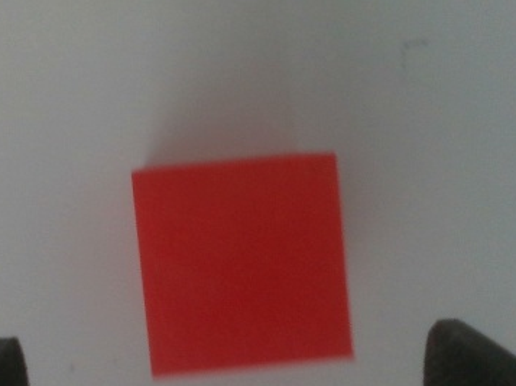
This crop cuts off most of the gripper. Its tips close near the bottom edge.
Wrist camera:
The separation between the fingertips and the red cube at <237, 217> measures 0.05 m.
